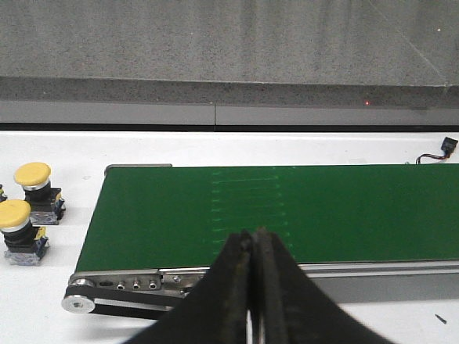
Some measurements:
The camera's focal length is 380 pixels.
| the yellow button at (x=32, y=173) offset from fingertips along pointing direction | 31.7 cm |
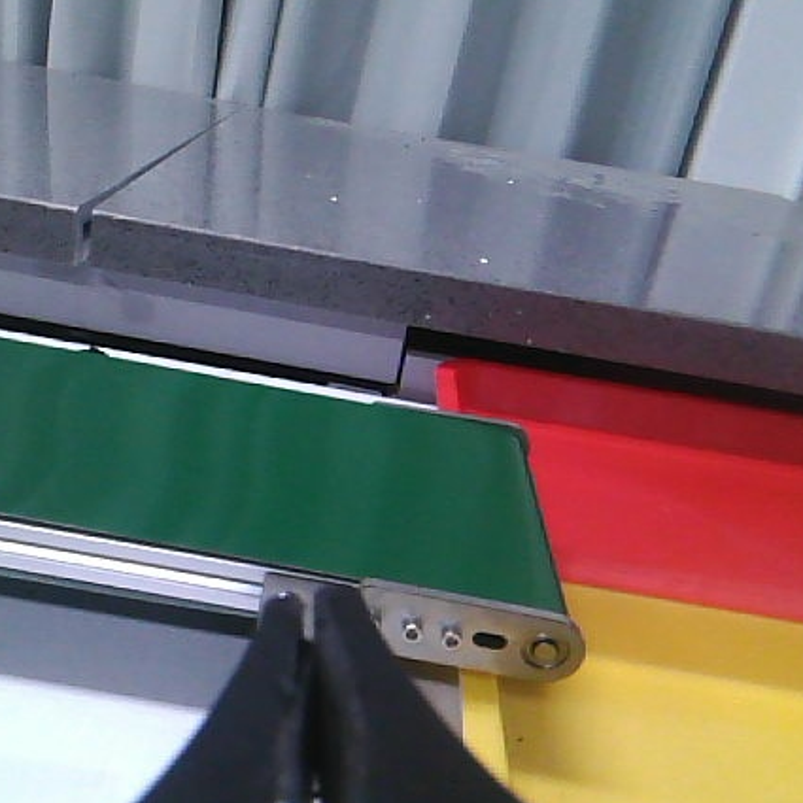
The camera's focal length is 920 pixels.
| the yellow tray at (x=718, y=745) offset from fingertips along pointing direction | 20.0 cm |
